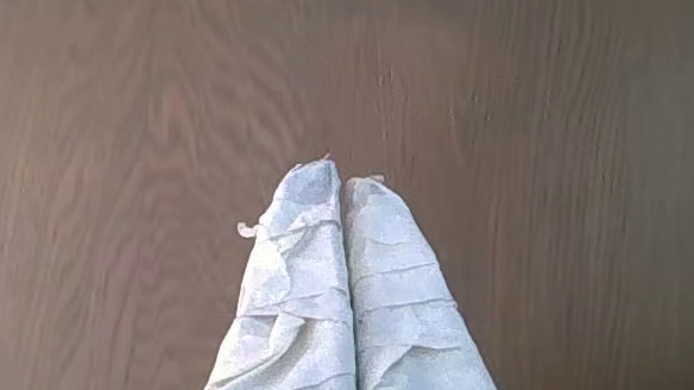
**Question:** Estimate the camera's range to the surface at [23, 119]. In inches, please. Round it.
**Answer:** It's roughly 25 inches from the lens.

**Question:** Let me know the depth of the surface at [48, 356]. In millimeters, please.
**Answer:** 612 millimeters, roughly.

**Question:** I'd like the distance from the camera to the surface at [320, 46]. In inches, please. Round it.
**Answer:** 26 inches, roughly.

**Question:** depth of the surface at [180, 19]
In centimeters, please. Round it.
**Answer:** Somewhere near 65 centimeters.

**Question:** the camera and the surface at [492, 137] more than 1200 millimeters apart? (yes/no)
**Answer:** no

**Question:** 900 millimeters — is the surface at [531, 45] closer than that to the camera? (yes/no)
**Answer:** yes

